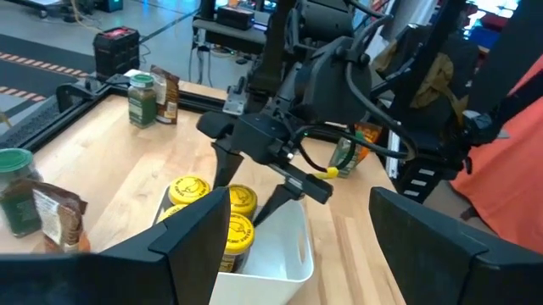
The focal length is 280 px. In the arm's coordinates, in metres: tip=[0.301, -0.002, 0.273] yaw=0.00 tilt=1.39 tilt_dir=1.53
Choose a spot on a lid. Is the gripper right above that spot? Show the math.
Lid: pixel (240, 240)
Where the gripper would land: below the image
Offset right in the image ≈ -0.008 m
Offset up in the image ≈ 0.119 m
Image right, in the arm's axes = (cos(yaw), sin(yaw)) = (cos(0.00), sin(0.00)) = (1.000, 0.000)
Image up, in the arm's axes = (-sin(yaw), cos(yaw)) = (0.000, 1.000)
Move = offset right × image right + offset up × image up = -0.008 × (1.000, 0.000) + 0.119 × (0.000, 1.000) = (-0.008, 0.119) m
New position = tip + move = (0.301, -0.002) + (-0.008, 0.119) = (0.293, 0.117) m
Distance to move = √((-0.008)² + 0.119²) = 0.119 m
Lined up (within 0.02 m)? 0.119 ≥ 0.02, so no
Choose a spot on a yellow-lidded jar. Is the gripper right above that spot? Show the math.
Yellow-lidded jar: pixel (243, 199)
Where the gripper would land: below the image
Offset right in the image ≈ -0.011 m
Offset up in the image ≈ 0.179 m
Image right, in the arm's axes = (cos(yaw), sin(yaw)) = (cos(0.00), sin(0.00)) = (1.000, 0.000)
Image up, in the arm's axes = (-sin(yaw), cos(yaw)) = (0.000, 1.000)
Move = offset right × image right + offset up × image up = -0.011 × (1.000, 0.000) + 0.179 × (0.000, 1.000) = (-0.011, 0.179) m
New position = tip + move = (0.301, -0.002) + (-0.011, 0.179) = (0.290, 0.177) m
Distance to move = √((-0.011)² + 0.179²) = 0.179 m
Lined up (within 0.02 m)? 0.179 ≥ 0.02, so no
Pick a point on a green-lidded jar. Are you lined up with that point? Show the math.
Green-lidded jar: pixel (18, 169)
Where the gripper would land: below the image
Offset right in the image ≈ -0.264 m
Offset up in the image ≈ 0.166 m
Image right, in the arm's axes = (cos(yaw), sin(yaw)) = (cos(0.00), sin(0.00)) = (1.000, 0.000)
Image up, in the arm's axes = (-sin(yaw), cos(yaw)) = (0.000, 1.000)
Move = offset right × image right + offset up × image up = -0.264 × (1.000, 0.000) + 0.166 × (0.000, 1.000) = (-0.264, 0.166) m
New position = tip + move = (0.301, -0.002) + (-0.264, 0.166) = (0.037, 0.164) m
Distance to move = √((-0.264)² + 0.166²) = 0.312 m
Lined up (within 0.02 m)? 0.312 ≥ 0.02, so no
